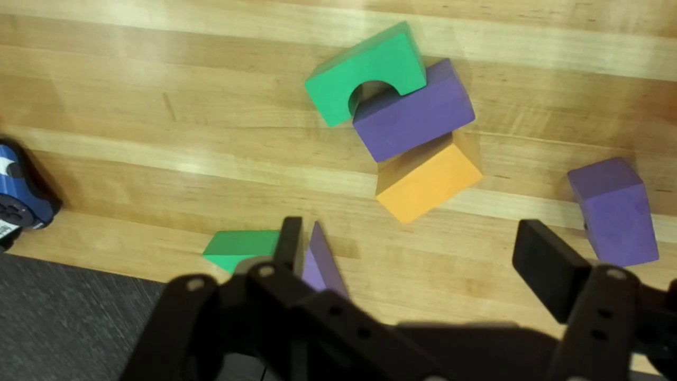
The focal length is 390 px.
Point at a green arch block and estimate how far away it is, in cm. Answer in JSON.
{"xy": [365, 71], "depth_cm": 25.3}
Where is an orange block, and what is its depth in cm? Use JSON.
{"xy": [431, 182], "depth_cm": 28.8}
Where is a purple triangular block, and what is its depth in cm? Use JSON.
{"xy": [322, 264], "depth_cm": 37.1}
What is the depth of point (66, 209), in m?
0.435
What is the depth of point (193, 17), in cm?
29.0
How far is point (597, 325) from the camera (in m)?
0.086
